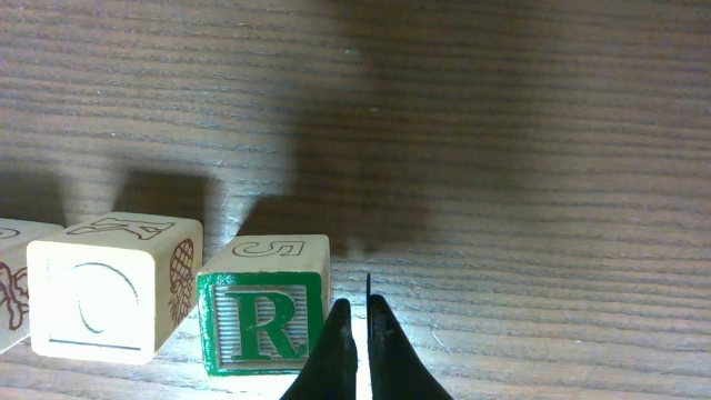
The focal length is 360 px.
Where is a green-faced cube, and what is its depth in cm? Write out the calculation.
Location: (262, 282)
Edge pixels: (199, 305), (329, 305)
Size in pixels = 329 - 199 = 130 px
Physical size ≈ 3.1 cm
Depth = focal length * physical size / size in pixels = 360 * 3.1 / 130 = 8.6 cm
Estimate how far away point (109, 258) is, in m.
0.084
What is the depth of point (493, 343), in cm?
12.1
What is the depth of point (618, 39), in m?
0.104
